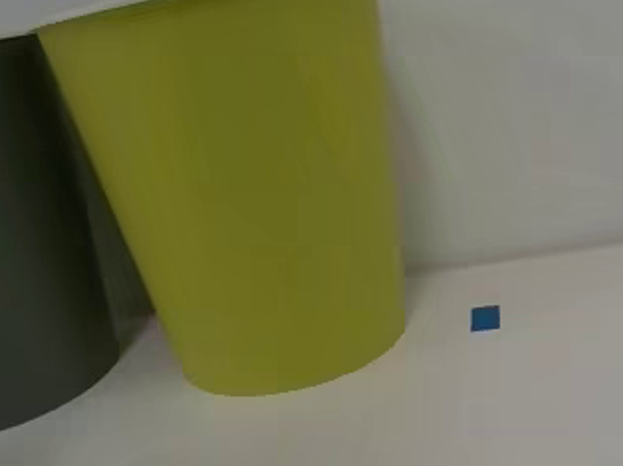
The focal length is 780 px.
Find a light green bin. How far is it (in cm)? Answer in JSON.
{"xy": [256, 183], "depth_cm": 41.5}
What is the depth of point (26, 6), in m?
0.560
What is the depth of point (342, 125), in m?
0.425
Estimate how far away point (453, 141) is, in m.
0.579
